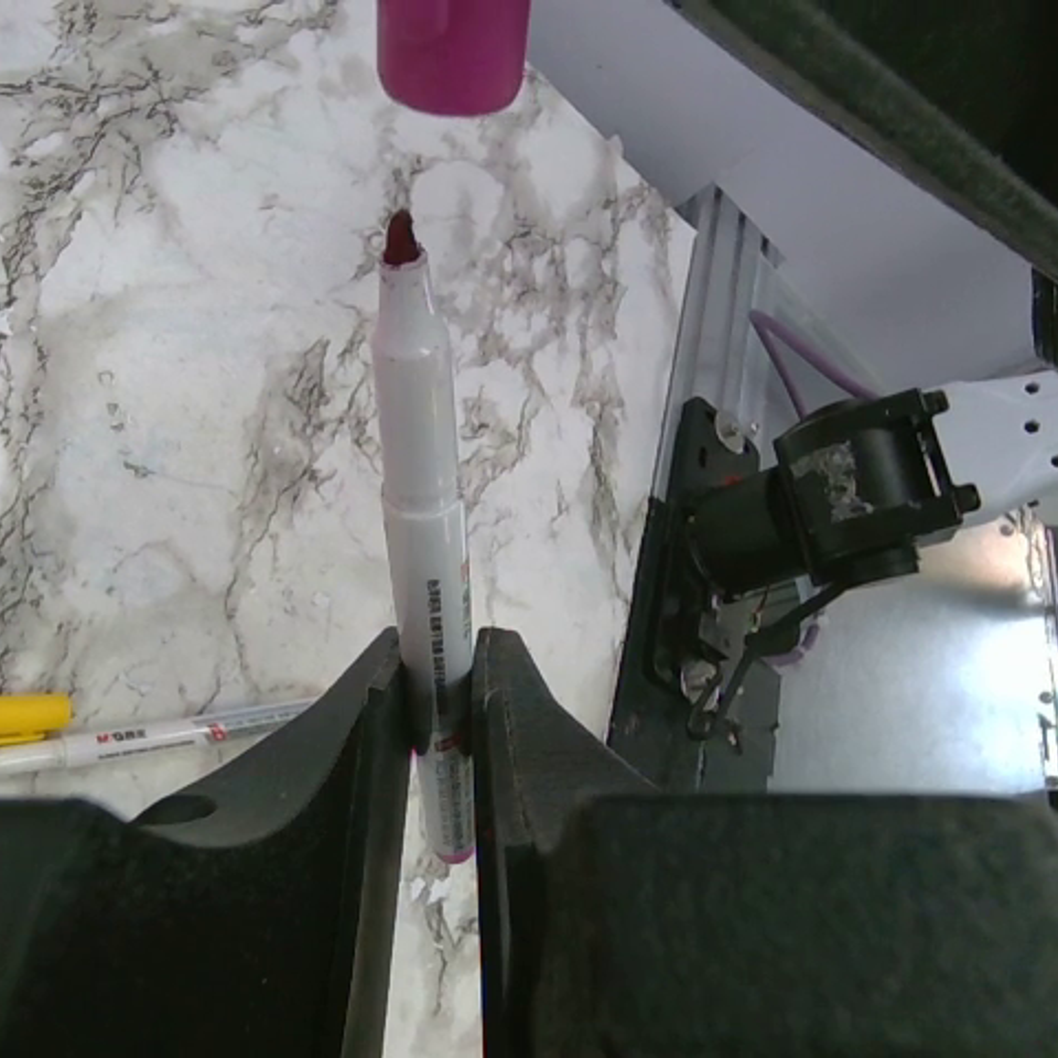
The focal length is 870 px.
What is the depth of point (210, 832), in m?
0.07
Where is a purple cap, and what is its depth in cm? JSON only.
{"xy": [450, 56], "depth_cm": 6.0}
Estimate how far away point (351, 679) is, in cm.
11.7
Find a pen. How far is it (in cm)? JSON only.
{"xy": [426, 541], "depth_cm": 10.4}
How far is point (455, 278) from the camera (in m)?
0.45
